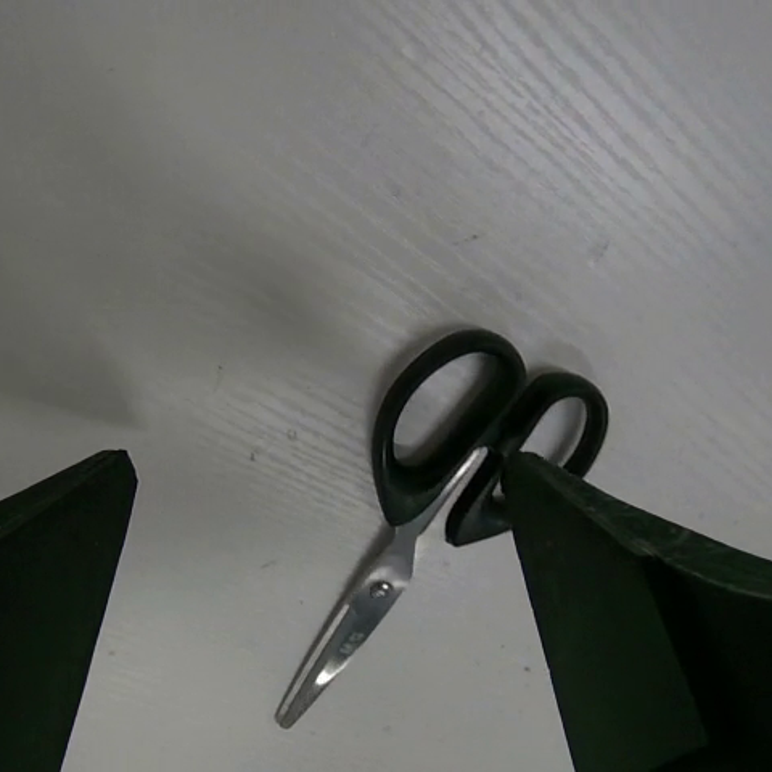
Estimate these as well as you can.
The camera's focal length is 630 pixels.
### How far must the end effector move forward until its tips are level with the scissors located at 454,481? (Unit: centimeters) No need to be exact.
1

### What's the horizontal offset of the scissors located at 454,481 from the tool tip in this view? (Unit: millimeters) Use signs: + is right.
37

